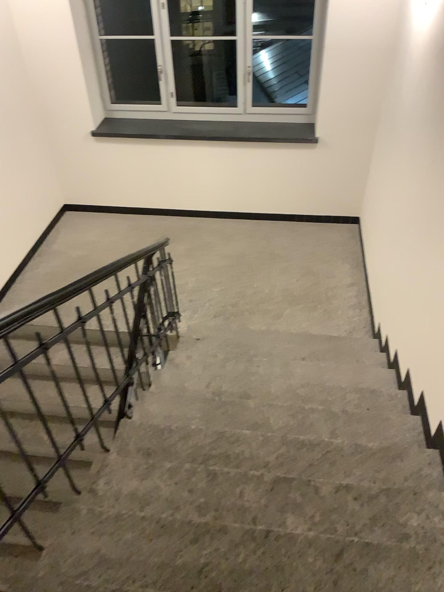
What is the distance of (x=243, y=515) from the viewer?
1.91 metres

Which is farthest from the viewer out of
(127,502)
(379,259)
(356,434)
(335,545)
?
(379,259)

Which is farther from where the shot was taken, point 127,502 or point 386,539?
point 127,502

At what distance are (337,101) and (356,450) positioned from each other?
3.53m

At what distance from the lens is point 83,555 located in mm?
1709

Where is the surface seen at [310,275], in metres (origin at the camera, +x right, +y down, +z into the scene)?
(0.88, -0.14, 4.87)

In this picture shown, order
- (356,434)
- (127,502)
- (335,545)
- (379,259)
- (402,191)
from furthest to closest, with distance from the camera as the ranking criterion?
(379,259)
(402,191)
(356,434)
(127,502)
(335,545)

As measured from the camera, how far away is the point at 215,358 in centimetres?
353

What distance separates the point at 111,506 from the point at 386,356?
7.17 ft

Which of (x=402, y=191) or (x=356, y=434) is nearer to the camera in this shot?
(x=356, y=434)

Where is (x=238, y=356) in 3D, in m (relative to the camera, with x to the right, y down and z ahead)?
(0.13, 0.49, 3.57)

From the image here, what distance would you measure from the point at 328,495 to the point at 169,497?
2.17 feet

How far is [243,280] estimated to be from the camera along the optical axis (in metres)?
4.84

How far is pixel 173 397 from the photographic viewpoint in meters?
2.89

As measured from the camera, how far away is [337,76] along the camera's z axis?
4.53 meters

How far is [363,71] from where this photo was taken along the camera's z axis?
177 inches

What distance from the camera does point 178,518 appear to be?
1.89 meters

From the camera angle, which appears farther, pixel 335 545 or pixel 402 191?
pixel 402 191

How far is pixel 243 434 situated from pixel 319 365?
3.69 ft

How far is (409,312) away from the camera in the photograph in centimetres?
313

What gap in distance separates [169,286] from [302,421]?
150 cm

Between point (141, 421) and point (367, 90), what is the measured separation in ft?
12.3

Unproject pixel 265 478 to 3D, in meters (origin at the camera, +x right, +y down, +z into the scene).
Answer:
(0.20, 0.82, 2.13)
